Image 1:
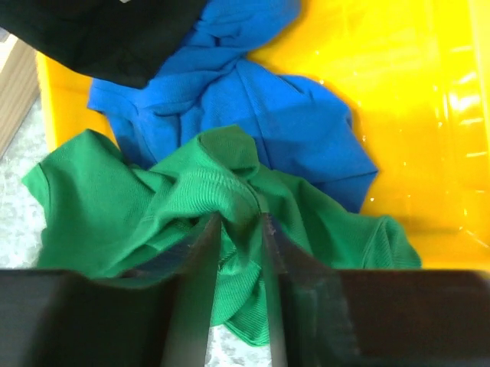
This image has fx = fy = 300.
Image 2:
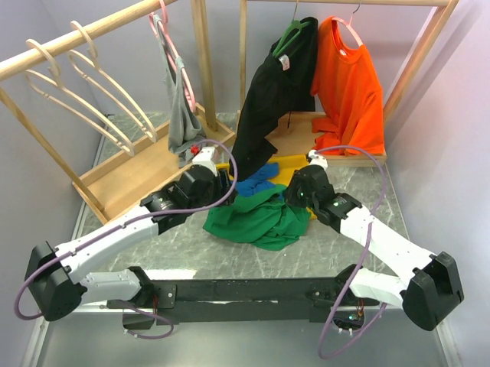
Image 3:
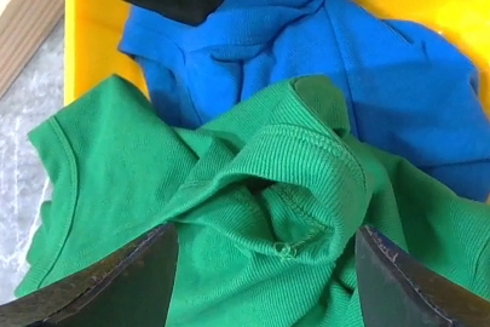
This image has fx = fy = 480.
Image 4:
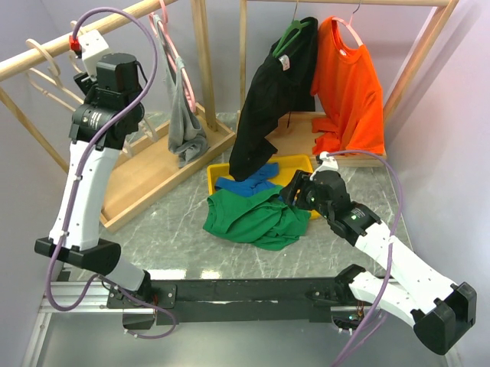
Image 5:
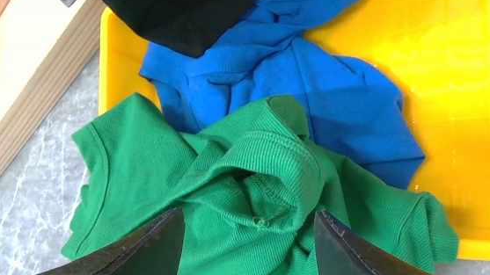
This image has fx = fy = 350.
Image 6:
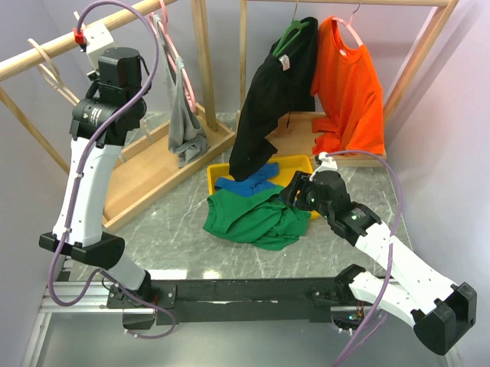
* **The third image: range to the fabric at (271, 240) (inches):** 8.9
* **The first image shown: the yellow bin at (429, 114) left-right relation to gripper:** right
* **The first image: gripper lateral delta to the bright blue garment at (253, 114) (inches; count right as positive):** 0.2
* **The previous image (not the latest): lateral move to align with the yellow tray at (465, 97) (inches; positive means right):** 6.4
